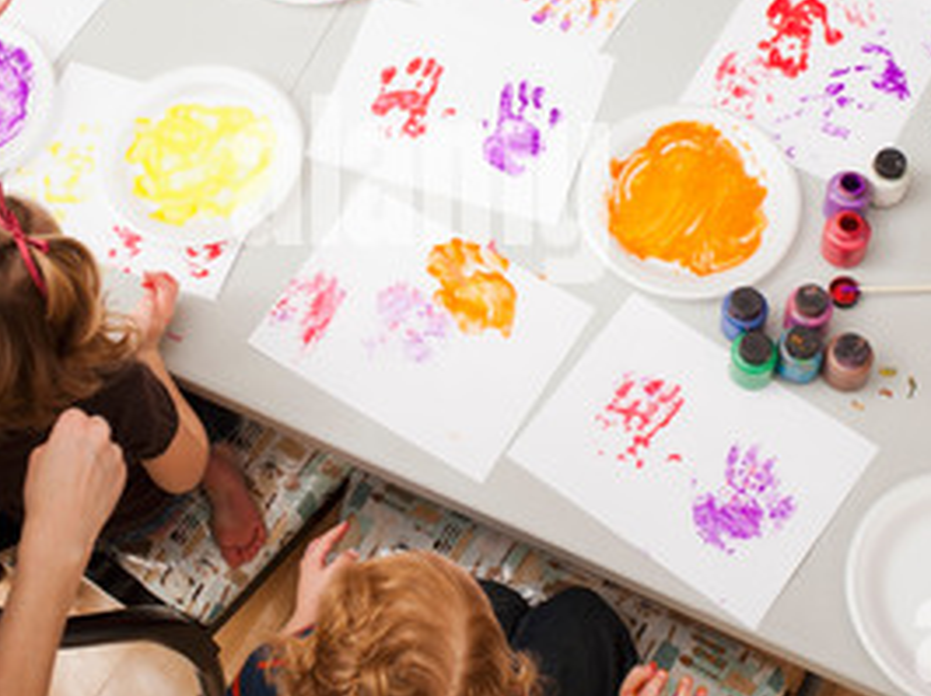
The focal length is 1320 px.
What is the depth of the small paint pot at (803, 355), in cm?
143.1
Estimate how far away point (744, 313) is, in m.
1.461
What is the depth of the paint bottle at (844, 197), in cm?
151.1
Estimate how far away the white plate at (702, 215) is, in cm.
157.3
